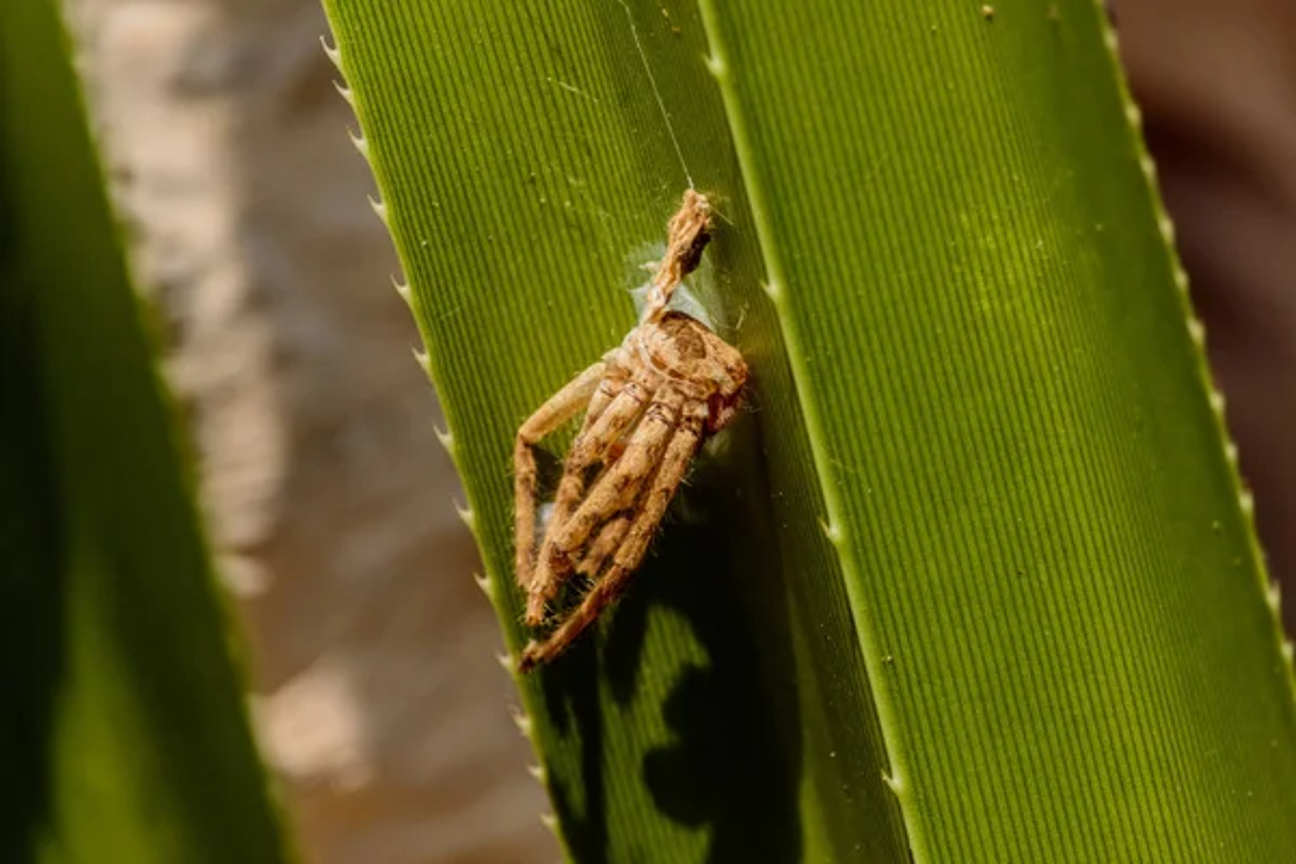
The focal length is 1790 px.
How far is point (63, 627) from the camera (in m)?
0.180
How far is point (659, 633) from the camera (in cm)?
16.1
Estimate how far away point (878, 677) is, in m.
0.147
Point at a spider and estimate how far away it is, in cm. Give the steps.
Position in the image: (623, 446)
Endpoints: (523, 670), (709, 204)
Span in pixels = √((709 - 523)² + (670 - 204)²) = 502 px
Real span ≈ 4.4 cm
Distance from the camera = focal length · real span / span in pixels = 1790 · 4.4 / 502 = 15.7 cm
